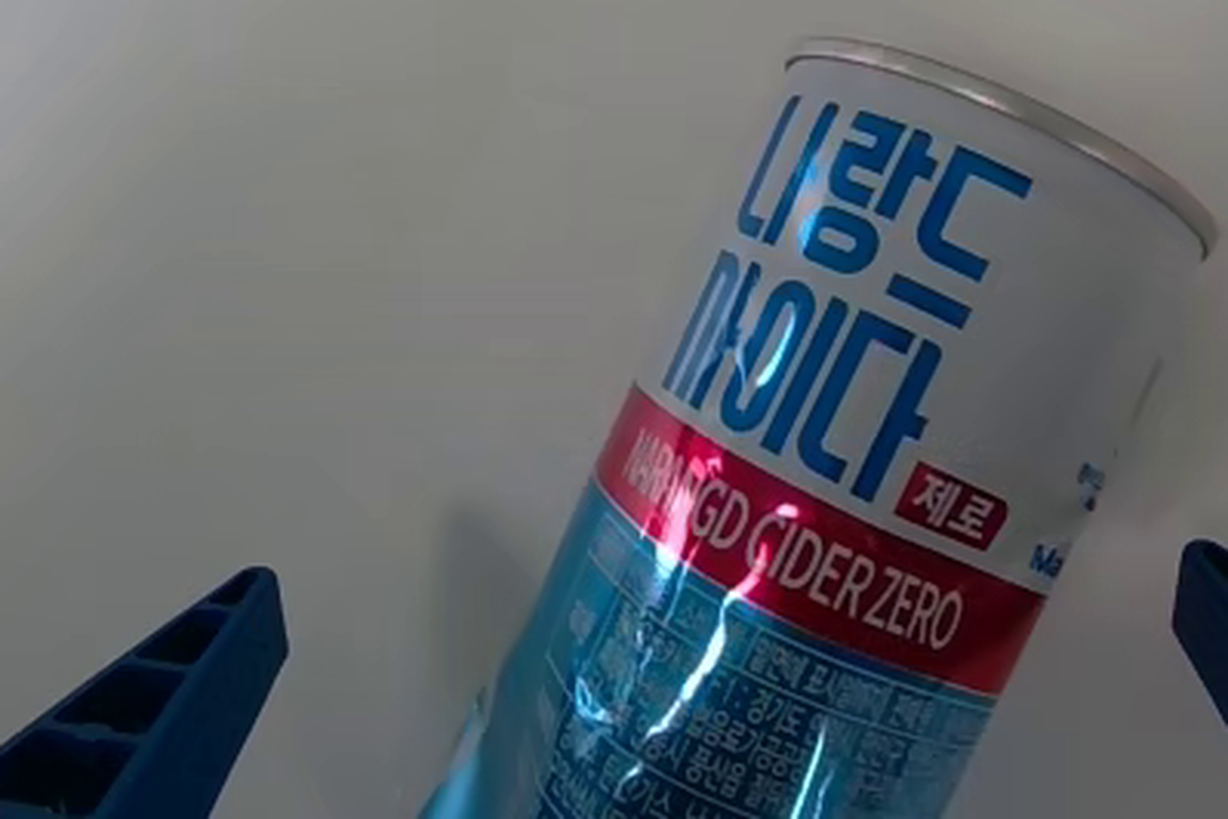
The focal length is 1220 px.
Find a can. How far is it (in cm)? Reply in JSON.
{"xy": [780, 641], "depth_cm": 10.8}
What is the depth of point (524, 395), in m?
0.170
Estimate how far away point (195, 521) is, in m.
0.178
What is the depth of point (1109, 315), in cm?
11.4
